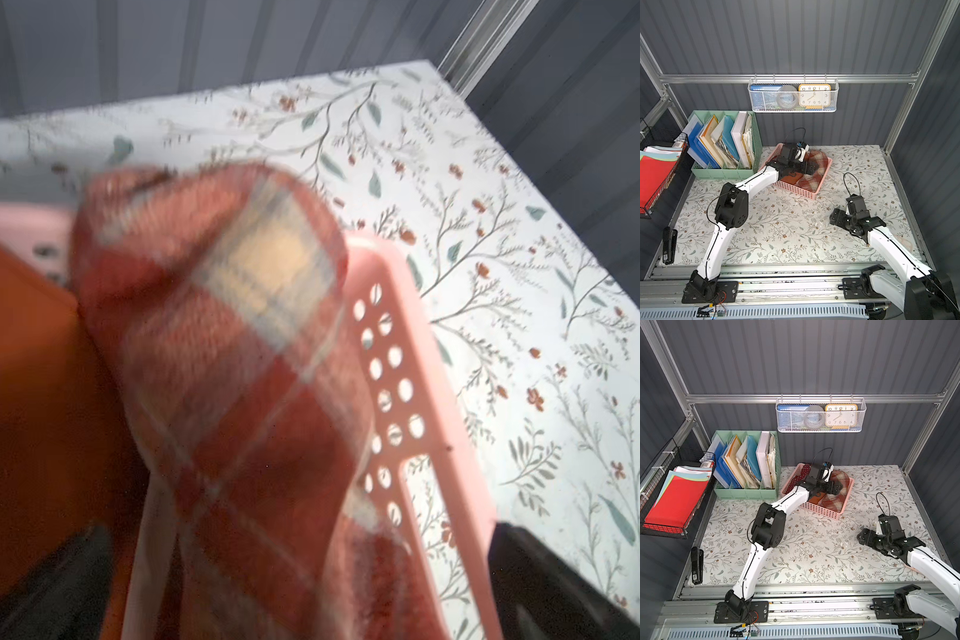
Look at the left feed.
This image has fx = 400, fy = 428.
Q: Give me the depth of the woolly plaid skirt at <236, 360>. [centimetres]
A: about 11.2 centimetres
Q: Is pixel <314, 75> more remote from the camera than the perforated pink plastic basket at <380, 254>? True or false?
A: true
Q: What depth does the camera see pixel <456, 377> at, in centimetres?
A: about 28.6 centimetres
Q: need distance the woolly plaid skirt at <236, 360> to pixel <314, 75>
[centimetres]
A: about 33.9 centimetres
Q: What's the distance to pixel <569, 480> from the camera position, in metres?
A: about 0.287 metres
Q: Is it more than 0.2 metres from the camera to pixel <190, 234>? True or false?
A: false
